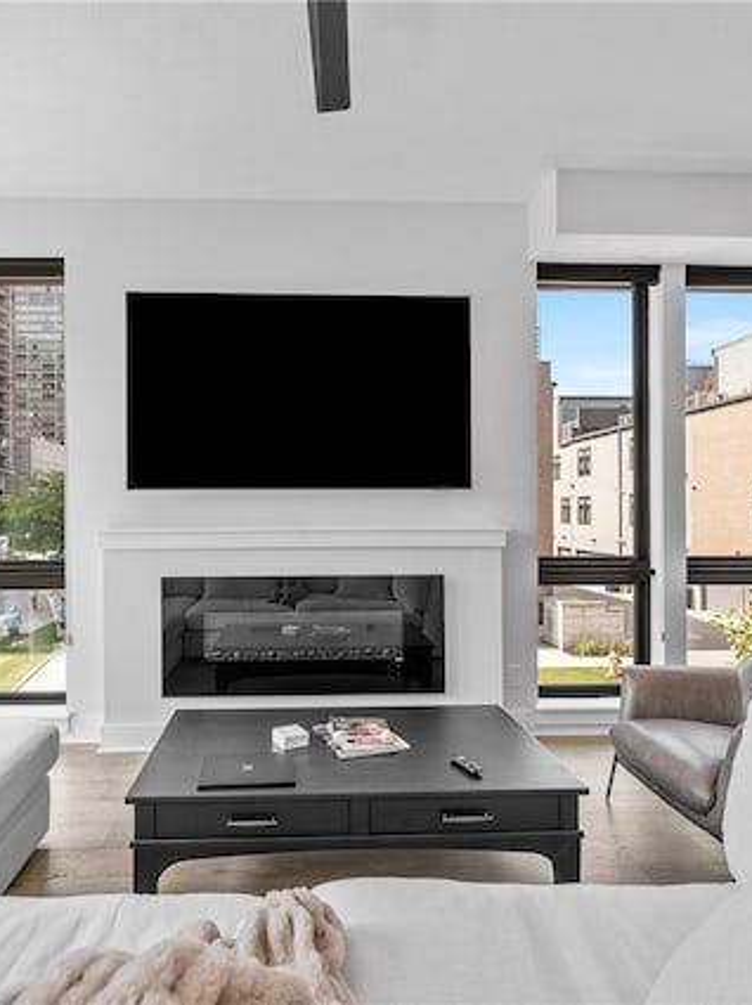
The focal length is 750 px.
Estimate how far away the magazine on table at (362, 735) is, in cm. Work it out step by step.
Edge pixels: (312, 727), (410, 748)
Actual size ≈ 31.1 cm
Size in pixels = √((410 − 312)² + (748 − 727)²) = 100 px
Distance from the camera = focal length × actual size ÷ size in pixels = 750 × 31.1 ÷ 100 = 233.2 cm
